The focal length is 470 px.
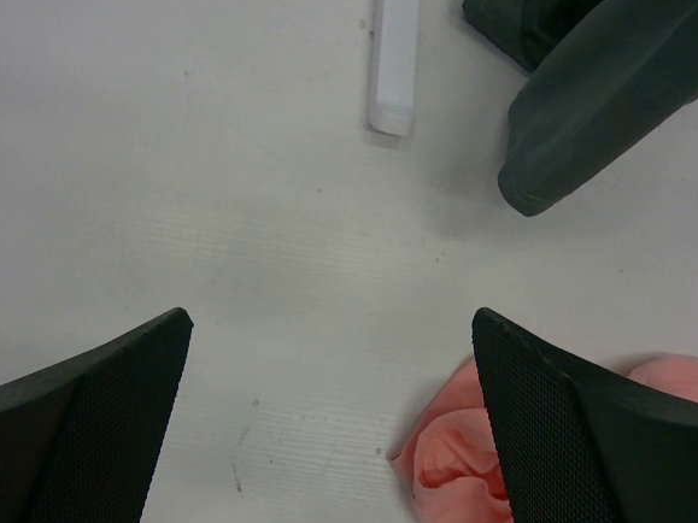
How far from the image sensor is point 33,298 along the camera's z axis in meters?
0.30

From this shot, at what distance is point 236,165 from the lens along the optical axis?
33.3 centimetres

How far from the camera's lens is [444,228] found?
0.36 meters

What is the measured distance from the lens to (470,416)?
31.6 centimetres

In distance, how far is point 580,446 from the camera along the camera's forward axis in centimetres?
8.2

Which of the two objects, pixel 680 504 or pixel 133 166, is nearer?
pixel 680 504

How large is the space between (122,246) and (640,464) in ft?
1.03

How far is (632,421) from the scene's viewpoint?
6.8 centimetres

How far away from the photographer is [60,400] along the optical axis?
8.4 centimetres

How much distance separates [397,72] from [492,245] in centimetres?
14.9

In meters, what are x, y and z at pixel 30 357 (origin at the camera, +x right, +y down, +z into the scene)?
(-0.201, 0.060, 0.294)

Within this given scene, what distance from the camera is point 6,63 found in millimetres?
310

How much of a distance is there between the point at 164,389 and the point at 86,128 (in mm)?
258

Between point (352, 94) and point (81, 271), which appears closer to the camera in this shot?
point (81, 271)

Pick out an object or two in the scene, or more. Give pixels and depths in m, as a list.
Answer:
- t-shirt [455,451]: 0.321 m
- table [283,198]: 0.337 m

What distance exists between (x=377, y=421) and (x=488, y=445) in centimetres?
7.8

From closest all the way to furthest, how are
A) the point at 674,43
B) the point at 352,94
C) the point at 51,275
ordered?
the point at 674,43 < the point at 51,275 < the point at 352,94

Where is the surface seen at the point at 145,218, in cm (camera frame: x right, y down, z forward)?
(-13.8, -2.9, 31.7)
